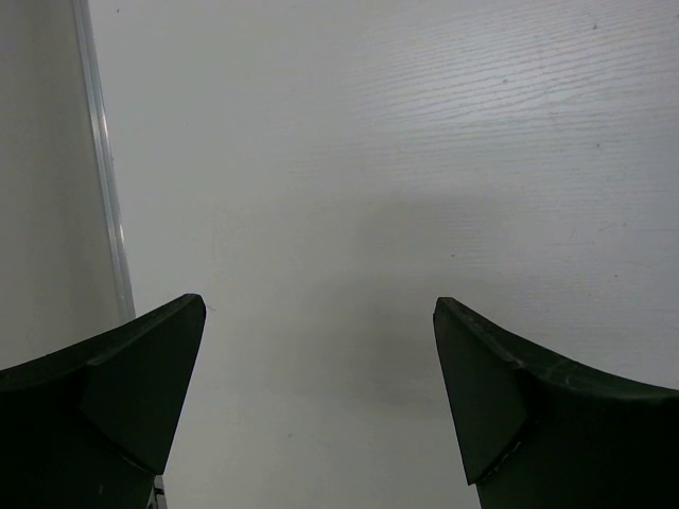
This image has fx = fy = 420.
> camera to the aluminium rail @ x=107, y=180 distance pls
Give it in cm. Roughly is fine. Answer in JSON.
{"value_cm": 40}
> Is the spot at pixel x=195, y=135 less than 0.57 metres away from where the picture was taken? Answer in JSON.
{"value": true}
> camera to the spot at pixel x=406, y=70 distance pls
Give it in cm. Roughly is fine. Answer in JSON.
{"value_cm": 30}
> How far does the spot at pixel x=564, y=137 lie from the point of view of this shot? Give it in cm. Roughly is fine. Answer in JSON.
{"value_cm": 27}
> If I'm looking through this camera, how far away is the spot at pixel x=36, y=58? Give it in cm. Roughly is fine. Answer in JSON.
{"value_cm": 39}
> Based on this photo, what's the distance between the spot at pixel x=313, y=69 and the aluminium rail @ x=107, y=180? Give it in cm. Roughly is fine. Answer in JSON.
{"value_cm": 23}
